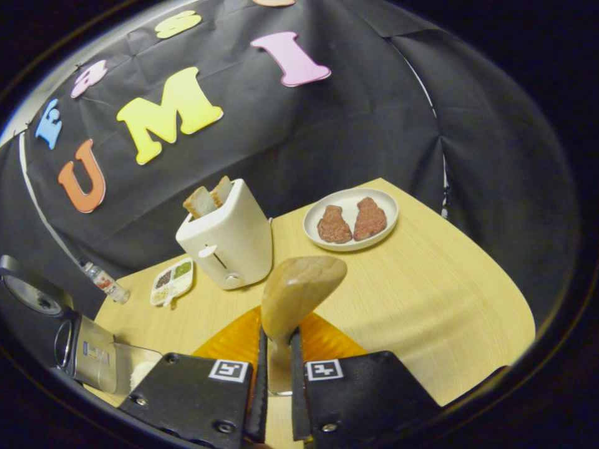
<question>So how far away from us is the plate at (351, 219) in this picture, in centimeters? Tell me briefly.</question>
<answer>It's roughly 42 centimetres from the lens.</answer>
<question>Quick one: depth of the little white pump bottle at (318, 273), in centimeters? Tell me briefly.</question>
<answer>This photo doesn't show any little white pump bottle.</answer>
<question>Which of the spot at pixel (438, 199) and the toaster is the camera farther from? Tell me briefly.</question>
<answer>The spot at pixel (438, 199), I'd say.</answer>
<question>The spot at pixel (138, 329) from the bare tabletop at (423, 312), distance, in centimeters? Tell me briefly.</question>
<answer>Approximately 61 centimetres.</answer>
